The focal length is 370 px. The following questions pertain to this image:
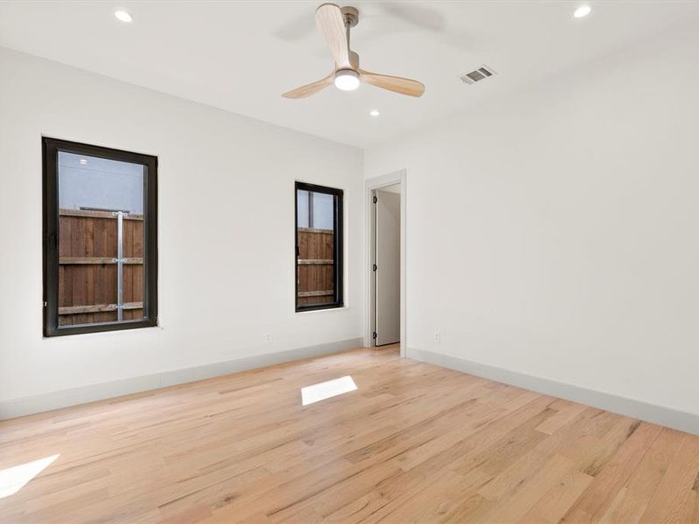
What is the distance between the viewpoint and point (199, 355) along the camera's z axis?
3.87 metres

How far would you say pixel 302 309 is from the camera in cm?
472

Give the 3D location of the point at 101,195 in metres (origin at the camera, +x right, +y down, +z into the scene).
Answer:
(-2.35, -0.64, 3.69)

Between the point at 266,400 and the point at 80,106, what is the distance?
9.63 feet

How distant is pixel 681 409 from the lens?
8.27ft

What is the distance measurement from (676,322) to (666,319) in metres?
0.06

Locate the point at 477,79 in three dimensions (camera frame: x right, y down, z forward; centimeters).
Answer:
(114, -162, 327)

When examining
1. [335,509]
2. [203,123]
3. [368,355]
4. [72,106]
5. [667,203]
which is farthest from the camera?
[368,355]

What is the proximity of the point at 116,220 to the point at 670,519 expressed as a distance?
179 inches

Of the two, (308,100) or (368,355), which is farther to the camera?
(368,355)

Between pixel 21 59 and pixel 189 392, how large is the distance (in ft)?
9.83

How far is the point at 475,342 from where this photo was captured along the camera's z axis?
386 centimetres

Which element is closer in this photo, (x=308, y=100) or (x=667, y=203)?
(x=667, y=203)

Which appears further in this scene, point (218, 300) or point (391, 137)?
point (391, 137)

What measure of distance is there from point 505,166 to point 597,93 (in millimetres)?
914

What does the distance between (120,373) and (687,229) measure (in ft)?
15.2

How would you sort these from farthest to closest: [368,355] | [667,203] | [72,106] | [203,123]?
[368,355], [203,123], [72,106], [667,203]

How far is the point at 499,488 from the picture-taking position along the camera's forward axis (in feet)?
6.28

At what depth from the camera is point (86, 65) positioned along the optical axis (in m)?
3.19

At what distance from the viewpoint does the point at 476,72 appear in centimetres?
316

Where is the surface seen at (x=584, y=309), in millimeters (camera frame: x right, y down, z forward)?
(1943, 393, 3009)

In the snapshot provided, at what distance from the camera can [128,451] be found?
242 cm

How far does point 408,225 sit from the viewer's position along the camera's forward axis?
4595 mm
